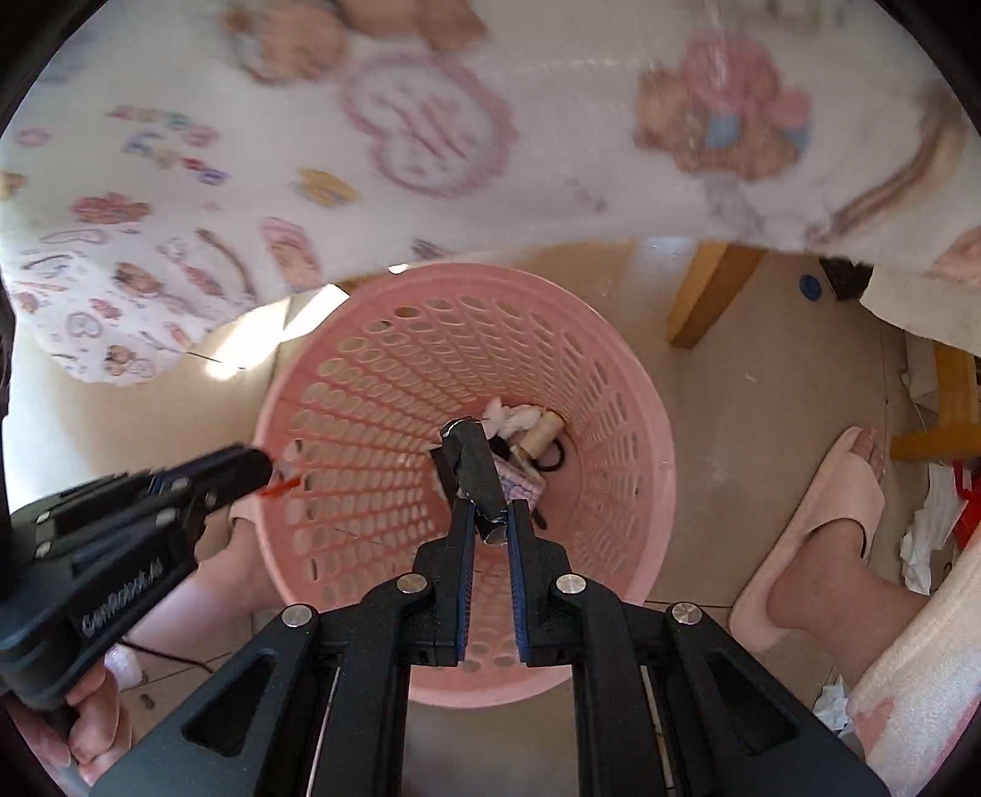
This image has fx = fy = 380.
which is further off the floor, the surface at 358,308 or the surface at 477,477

surface at 477,477

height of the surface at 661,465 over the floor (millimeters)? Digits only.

214

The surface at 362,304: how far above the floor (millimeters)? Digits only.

209

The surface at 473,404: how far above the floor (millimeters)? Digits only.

18

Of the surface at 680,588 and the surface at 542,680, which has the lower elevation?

surface at 680,588

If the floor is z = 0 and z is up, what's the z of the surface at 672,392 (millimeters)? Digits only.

0

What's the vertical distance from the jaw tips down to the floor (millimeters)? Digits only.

249

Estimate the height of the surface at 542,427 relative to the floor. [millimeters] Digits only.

17

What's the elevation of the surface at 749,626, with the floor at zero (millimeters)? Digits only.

17

